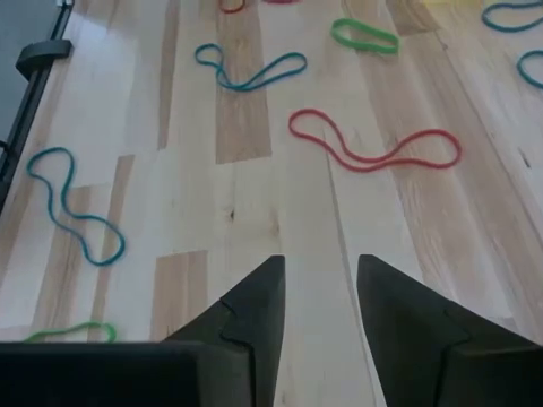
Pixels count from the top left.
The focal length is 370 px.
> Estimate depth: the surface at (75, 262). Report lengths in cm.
Around 27.8 cm.
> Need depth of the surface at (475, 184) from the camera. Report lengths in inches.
The surface at (475, 184) sits about 9.9 in away.
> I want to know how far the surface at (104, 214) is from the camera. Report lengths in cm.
Maybe 29.7 cm.
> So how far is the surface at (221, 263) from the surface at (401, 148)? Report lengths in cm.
16.0 cm
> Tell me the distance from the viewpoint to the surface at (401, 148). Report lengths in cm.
Roughly 27.9 cm.
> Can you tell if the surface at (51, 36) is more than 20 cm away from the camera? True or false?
true
